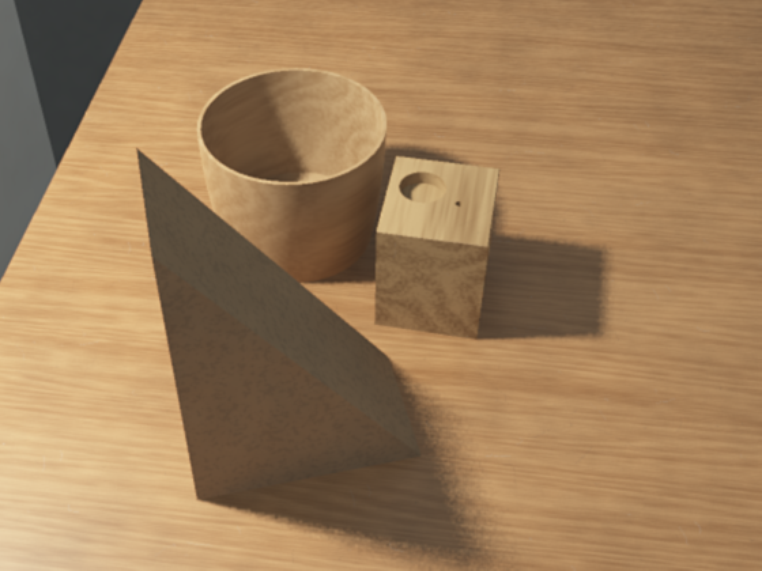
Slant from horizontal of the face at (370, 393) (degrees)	56°
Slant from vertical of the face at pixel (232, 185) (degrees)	1°
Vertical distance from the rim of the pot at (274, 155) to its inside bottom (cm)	8 centimeters
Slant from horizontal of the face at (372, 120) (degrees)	88°
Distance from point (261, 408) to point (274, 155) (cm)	25 centimeters
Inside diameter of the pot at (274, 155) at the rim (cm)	11 centimeters
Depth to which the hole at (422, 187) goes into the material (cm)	1 centimeter
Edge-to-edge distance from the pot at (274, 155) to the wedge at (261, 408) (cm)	6 centimeters
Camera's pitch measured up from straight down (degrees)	44°
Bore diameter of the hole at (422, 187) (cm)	3 centimeters
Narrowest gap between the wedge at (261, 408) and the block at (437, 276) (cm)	2 centimeters
